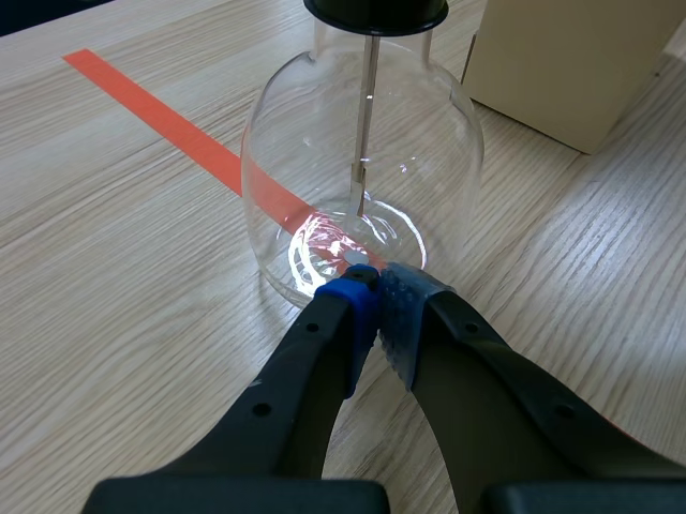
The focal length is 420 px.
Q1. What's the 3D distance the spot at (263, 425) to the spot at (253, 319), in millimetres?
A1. 129 millimetres

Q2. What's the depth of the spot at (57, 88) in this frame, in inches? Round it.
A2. 11 inches

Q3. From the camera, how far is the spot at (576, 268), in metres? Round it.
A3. 0.21 metres

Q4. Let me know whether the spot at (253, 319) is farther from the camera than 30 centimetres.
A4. no

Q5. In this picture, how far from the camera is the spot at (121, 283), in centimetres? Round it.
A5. 20 centimetres

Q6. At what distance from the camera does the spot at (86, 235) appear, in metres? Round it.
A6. 0.21 metres

